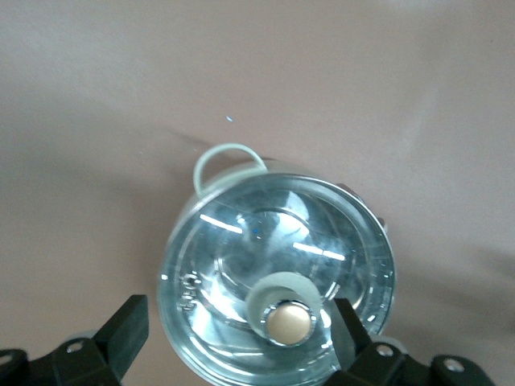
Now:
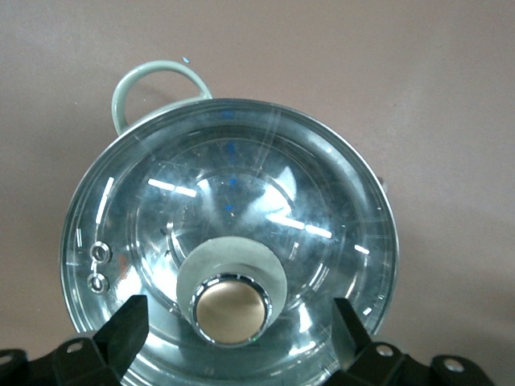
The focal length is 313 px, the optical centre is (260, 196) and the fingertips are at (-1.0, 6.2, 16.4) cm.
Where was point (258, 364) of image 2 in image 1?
[298, 357]
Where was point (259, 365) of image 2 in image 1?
[299, 358]
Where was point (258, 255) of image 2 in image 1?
[302, 284]
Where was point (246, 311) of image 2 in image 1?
[299, 323]
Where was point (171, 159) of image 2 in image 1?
[229, 207]
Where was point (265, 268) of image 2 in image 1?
[308, 293]
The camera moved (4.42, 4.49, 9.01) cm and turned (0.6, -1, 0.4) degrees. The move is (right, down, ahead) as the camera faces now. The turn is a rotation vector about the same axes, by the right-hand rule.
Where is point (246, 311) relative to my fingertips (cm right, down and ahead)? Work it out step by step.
Same point in image 1: (299, 323)
Lens distortion: small
Corrected for the turn = (299, 323) rotated by (-0.6, 1, -0.4) degrees = (306, 327)
Parallax in x = 306 - 246 = 60 px
Pixels from centre = 306 - 260 = 46 px
Depth = (focal length * move right - pixels from centre * move ahead) / parallax = (313 * 4.42 - 46 * 9.01) / 60 = (1383.46 - 414.46) / 60 = 969 / 60 = 16.1 cm
Right of the camera = (x - centre x) * depth / focal length = (246 - 260) * 16.1 / 313 = -0.7 cm
Down from the camera = (y - centre y) * depth / focal length = (311 - 196) * 16.1 / 313 = 5.9 cm
Offset = (right, down, depth) - fingertips = (-0.7, 5.9, 16.1) - (-1.0, 6.2, 16.4) = (0.3, -0.3, -0.3) cm
Between the fingers? yes
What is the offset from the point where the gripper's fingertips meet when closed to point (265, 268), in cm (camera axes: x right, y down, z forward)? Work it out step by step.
Same point in image 1: (308, 293)
Lens distortion: small
Corrected for the turn = (308, 293) rotated by (-0.6, 1, -0.4) degrees = (314, 297)
Parallax in x = 314 - 265 = 49 px
Pixels from centre = 314 - 260 = 54 px
Depth = (focal length * move right - pixels from centre * move ahead) / parallax = (313 * 4.42 - 54 * 9.01) / 49 = (1383.46 - 486.54) / 49 = 896.92 / 49 = 18.3 cm
Right of the camera = (x - centre x) * depth / focal length = (265 - 260) * 18.3 / 313 = 0.3 cm
Down from the camera = (y - centre y) * depth / focal length = (268 - 196) * 18.3 / 313 = 4.2 cm
Offset = (right, down, depth) - fingertips = (0.3, 4.2, 18.3) - (-1.0, 6.2, 16.4) = (1.3, -2.0, 1.9) cm
Between the fingers? no
